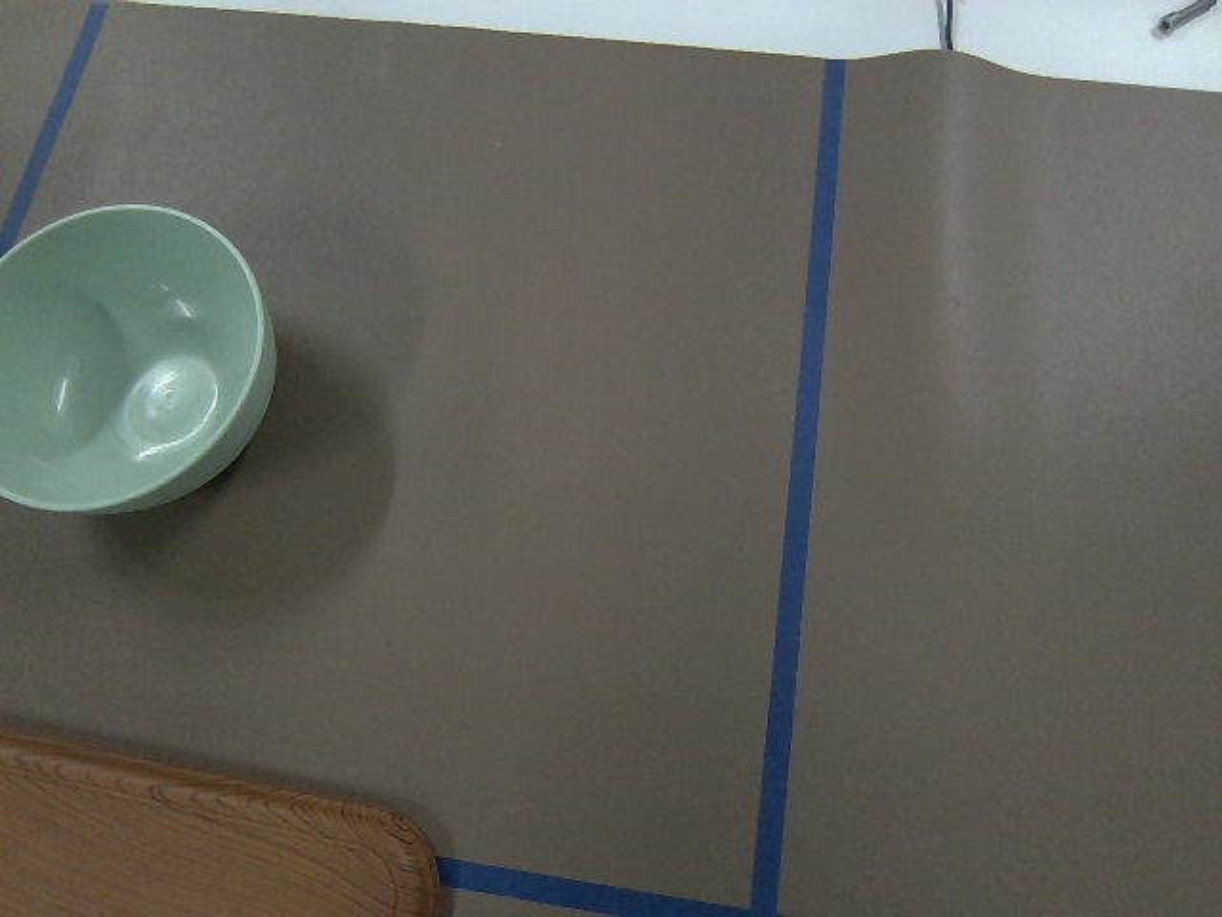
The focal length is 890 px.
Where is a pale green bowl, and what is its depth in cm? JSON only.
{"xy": [123, 354], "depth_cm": 40.3}
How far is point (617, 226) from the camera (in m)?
0.424
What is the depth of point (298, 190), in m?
0.440
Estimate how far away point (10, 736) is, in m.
0.360
